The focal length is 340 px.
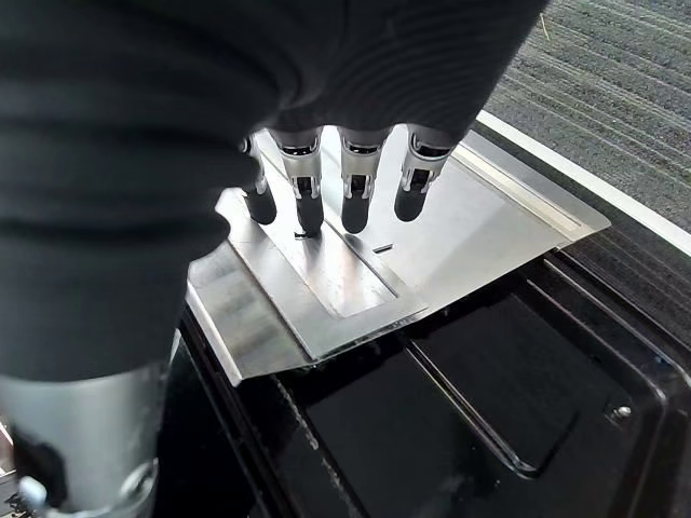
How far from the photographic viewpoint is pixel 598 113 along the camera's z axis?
21.29 inches

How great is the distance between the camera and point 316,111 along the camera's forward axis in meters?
0.084

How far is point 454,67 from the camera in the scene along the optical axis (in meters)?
0.072

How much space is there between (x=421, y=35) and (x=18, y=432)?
99 millimetres

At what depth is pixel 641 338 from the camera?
21.4 centimetres

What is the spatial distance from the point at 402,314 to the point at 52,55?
156mm

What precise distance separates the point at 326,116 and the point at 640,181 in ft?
2.153

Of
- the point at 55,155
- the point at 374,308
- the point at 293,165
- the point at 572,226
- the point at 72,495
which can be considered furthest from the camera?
the point at 572,226

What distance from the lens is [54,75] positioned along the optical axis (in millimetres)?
39

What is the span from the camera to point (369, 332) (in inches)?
6.27

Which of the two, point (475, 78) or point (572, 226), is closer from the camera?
point (475, 78)

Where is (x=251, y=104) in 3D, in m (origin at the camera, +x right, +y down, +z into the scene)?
(-0.013, -0.028, 0.056)

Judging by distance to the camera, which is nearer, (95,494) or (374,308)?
(95,494)

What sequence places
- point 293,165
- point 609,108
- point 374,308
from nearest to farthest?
point 293,165, point 374,308, point 609,108

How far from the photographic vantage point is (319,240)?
0.631 feet

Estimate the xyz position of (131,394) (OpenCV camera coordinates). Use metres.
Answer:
(-0.037, 0.022, 0.063)

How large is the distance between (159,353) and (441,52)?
0.080m

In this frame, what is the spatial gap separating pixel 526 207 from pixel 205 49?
0.295 meters

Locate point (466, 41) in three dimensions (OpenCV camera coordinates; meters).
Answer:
(0.026, -0.046, 0.066)

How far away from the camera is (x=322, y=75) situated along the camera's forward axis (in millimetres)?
67

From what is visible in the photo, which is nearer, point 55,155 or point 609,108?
point 55,155

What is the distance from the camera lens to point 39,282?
4.6 cm

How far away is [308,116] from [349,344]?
9.8 centimetres
